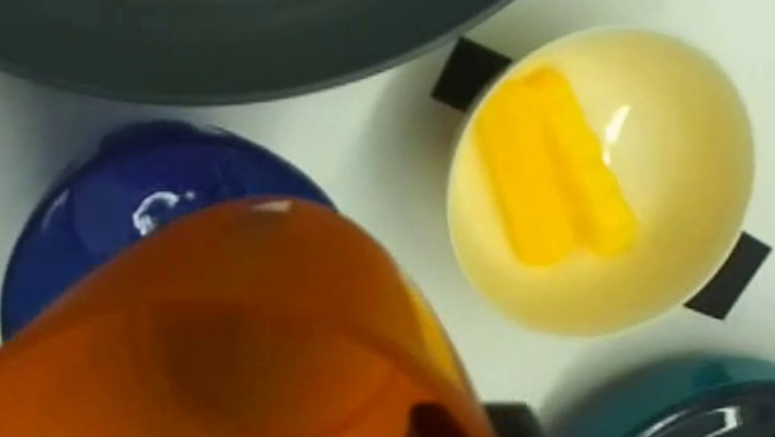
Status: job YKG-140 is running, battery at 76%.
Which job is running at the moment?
YKG-140
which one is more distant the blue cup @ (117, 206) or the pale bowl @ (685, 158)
pale bowl
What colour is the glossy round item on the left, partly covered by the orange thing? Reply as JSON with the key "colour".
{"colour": "blue"}
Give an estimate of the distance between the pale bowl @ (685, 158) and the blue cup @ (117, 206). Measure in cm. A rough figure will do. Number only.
17
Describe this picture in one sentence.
A close view from above shows a white surface with several rounded dishes in different colours, one of them holding a yellow object, and part of a dark grey round item at the top.
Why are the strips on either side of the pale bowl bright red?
The strips beside the pale bowl aren't red; they're black.
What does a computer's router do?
It passes data between networks.
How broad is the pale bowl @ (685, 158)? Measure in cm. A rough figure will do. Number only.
8
